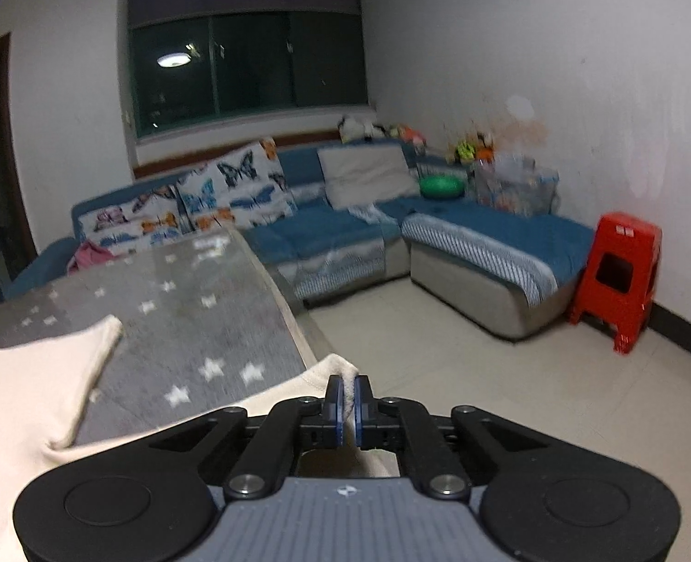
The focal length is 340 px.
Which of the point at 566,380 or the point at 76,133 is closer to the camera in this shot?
the point at 566,380

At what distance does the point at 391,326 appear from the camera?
4.765ft

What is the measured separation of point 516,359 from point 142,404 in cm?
126.6

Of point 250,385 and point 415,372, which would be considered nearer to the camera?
point 250,385

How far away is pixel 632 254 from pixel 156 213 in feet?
7.36

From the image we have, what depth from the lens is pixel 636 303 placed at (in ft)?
3.31

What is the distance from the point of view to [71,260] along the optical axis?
4.260ft

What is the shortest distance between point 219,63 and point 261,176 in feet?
4.33

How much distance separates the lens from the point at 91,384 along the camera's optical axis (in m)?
0.24

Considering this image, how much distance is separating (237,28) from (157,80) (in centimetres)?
76.0

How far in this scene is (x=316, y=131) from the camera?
245.5cm

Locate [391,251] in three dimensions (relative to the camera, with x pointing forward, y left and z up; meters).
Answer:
(1.663, -0.222, 0.145)

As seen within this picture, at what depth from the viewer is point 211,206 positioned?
172.9 centimetres

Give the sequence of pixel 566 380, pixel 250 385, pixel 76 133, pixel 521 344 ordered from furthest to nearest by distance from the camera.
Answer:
pixel 76 133 > pixel 521 344 > pixel 566 380 > pixel 250 385

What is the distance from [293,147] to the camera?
203.9cm

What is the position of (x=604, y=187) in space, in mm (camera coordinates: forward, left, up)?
(1274, -1260, 479)

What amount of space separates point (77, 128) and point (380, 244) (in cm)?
189.4

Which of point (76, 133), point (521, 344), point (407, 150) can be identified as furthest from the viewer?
point (407, 150)

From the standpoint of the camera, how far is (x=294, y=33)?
7.660ft

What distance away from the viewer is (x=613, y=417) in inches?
32.83

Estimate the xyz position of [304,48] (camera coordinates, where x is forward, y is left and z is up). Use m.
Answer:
(2.430, 0.353, 2.000)

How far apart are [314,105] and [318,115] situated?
0.765ft

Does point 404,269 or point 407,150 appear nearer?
point 404,269
